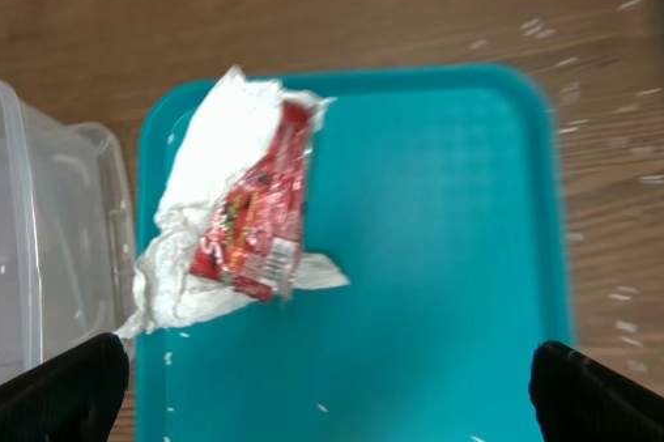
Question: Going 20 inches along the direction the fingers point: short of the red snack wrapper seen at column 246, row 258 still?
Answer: Nope

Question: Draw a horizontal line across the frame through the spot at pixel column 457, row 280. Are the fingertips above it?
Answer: Nope

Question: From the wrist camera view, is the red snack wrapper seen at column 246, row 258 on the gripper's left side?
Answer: Yep

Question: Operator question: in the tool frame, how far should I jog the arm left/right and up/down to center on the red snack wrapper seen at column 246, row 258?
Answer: 2.2 inches left, 3.3 inches down

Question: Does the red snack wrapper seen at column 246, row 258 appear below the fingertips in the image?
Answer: Nope

